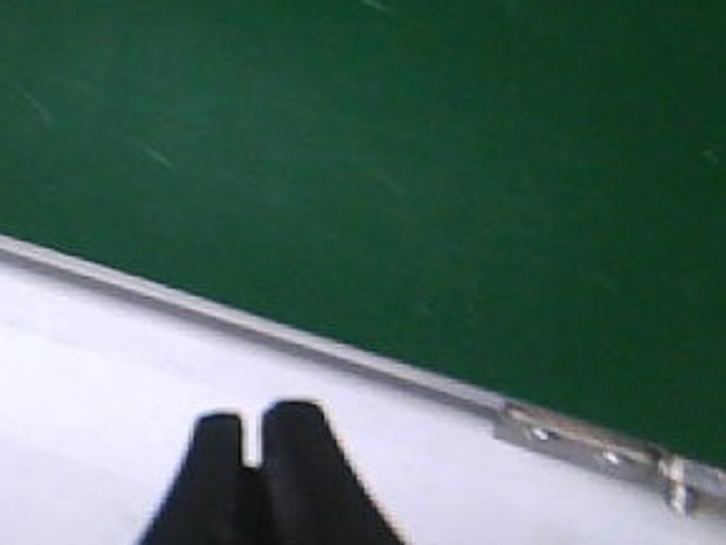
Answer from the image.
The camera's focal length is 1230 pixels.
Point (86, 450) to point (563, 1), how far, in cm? 17.7 centimeters
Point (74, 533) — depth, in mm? 342 millimeters
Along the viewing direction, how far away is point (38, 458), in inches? 13.6 inches
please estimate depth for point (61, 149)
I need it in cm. 28.8 centimeters
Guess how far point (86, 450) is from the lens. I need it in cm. 34.5 centimeters
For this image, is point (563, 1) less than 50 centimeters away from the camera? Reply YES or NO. YES
